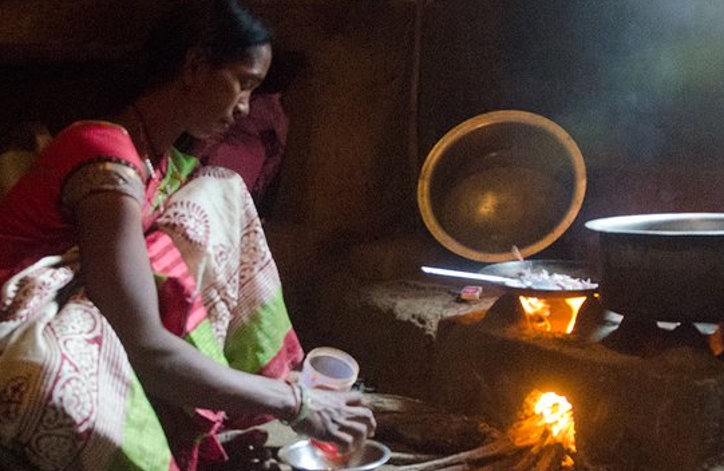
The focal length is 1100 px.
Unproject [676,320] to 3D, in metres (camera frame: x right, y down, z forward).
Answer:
(0.83, 0.22, 2.87)

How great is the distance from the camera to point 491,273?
3.38 m

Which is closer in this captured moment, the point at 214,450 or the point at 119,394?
the point at 119,394

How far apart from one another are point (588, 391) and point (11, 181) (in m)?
2.17

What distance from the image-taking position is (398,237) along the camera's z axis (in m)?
4.22

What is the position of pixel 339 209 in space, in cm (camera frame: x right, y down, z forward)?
(-9, -10, 428)

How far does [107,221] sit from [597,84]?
2395 millimetres

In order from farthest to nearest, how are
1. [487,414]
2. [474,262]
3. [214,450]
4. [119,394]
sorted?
[474,262]
[487,414]
[214,450]
[119,394]

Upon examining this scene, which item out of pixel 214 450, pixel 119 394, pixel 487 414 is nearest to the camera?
pixel 119 394

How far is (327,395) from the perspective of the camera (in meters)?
2.54

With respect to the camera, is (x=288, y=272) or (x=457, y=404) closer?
(x=457, y=404)

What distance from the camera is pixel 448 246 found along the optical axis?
12.5 ft

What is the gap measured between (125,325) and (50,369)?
194mm

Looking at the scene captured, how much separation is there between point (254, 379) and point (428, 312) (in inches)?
54.2

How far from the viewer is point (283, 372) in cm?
288

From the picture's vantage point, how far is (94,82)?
4611 millimetres

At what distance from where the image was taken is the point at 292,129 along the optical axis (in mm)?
4375

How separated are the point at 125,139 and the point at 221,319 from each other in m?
0.55

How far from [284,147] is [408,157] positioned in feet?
1.65

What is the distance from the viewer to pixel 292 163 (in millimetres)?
4370

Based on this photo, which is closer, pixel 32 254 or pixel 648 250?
pixel 32 254

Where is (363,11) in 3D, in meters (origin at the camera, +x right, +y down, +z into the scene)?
(0.01, -0.84, 4.17)

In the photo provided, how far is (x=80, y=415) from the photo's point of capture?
213 centimetres
